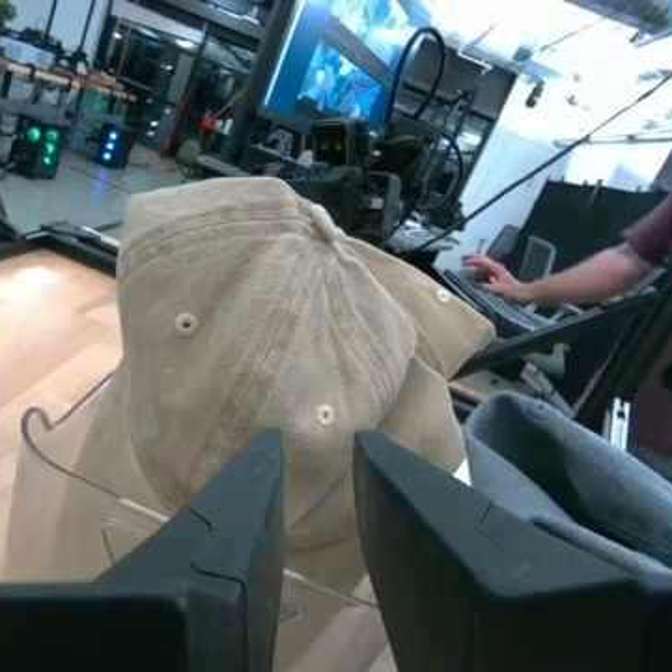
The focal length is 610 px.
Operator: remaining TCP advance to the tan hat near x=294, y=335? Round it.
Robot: 12 cm
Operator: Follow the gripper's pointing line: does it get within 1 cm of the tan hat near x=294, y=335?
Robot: No
